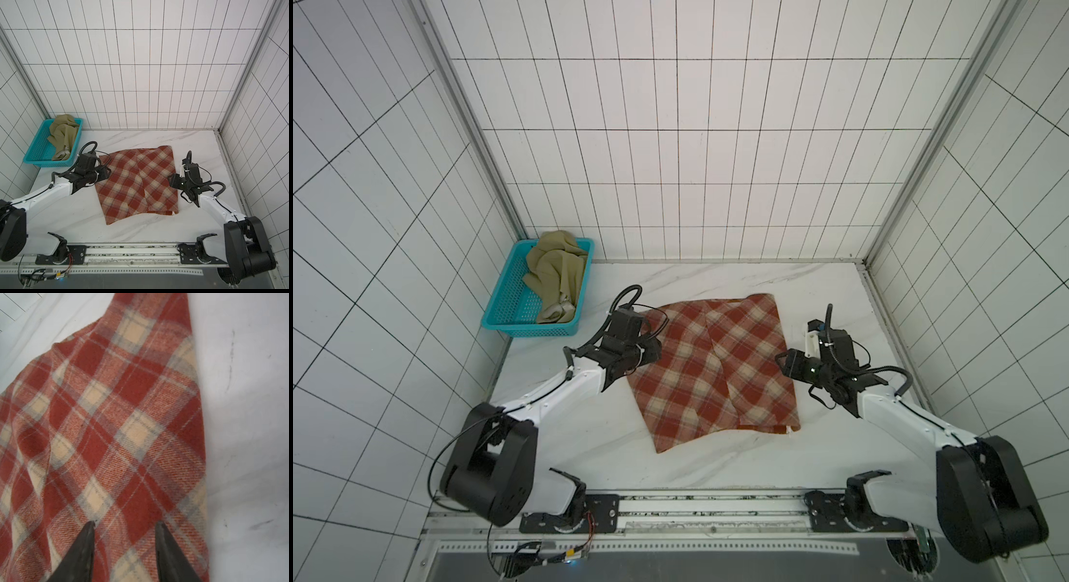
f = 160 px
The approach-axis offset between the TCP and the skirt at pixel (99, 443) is 11.1 centimetres.
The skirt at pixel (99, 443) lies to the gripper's left.
